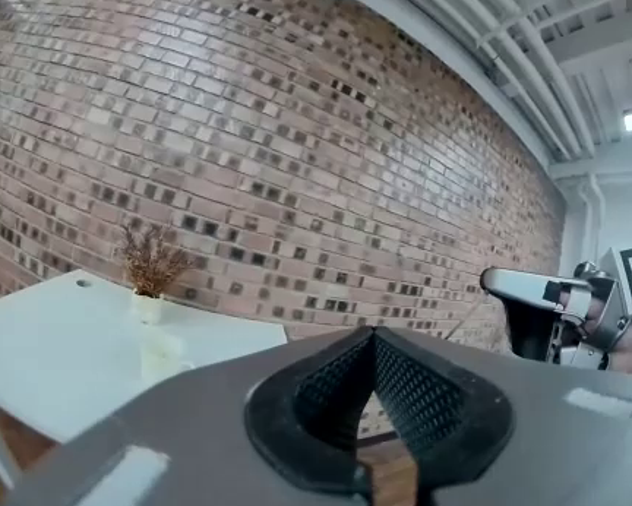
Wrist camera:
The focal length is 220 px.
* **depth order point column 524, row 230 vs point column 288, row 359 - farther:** point column 524, row 230
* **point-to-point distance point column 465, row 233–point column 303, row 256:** 947 millimeters
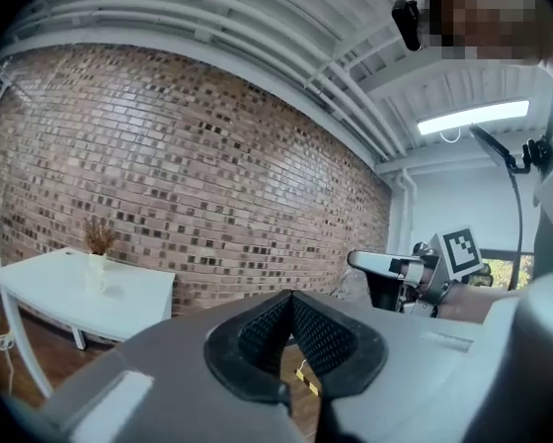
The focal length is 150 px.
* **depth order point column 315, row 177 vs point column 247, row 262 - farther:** point column 315, row 177
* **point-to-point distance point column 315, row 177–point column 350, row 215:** 686 millimeters
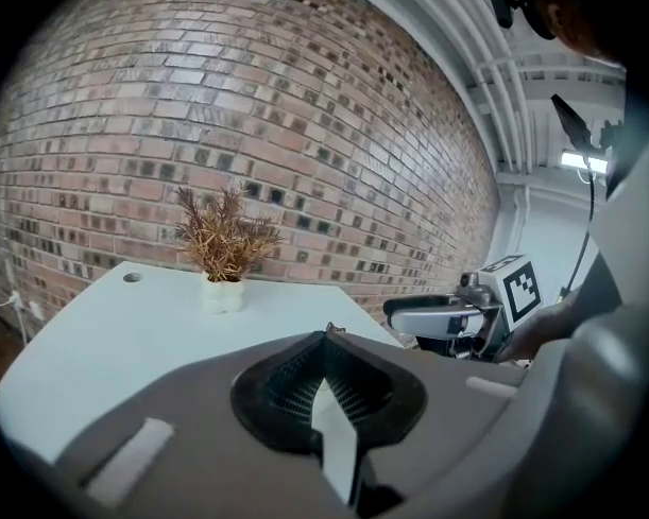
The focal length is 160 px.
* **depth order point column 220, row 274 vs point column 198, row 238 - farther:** point column 220, row 274
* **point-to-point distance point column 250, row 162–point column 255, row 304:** 403 millimeters
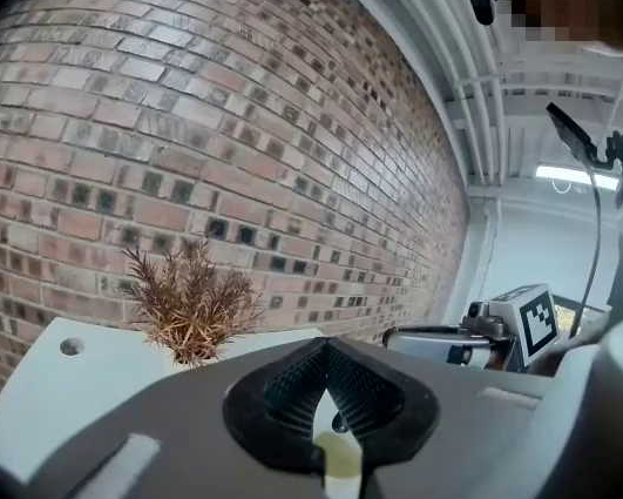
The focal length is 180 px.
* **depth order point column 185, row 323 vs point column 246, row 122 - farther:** point column 246, row 122
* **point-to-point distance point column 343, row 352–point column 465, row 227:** 3219 millimeters
